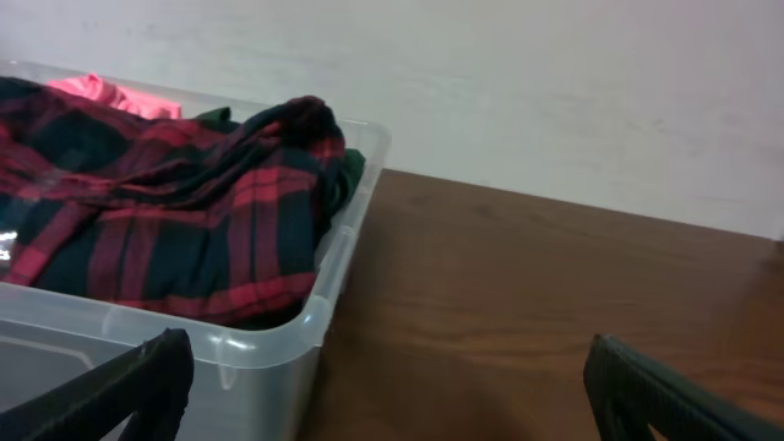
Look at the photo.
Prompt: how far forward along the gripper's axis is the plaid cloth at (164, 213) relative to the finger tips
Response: Around 137 millimeters forward.

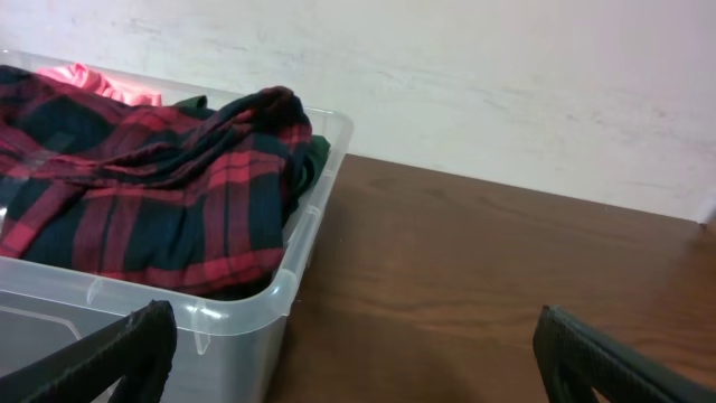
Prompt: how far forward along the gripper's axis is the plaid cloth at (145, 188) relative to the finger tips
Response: Around 141 millimeters forward.

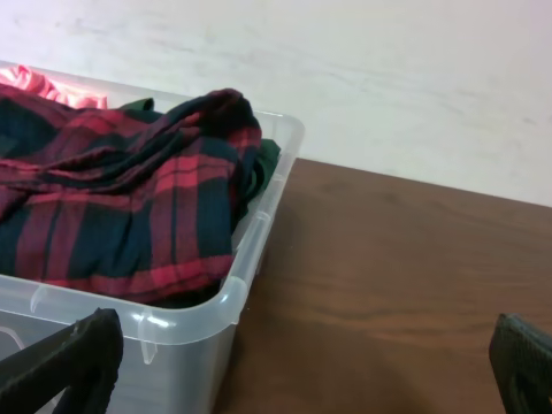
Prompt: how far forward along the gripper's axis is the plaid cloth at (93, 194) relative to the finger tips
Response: Around 140 millimeters forward.

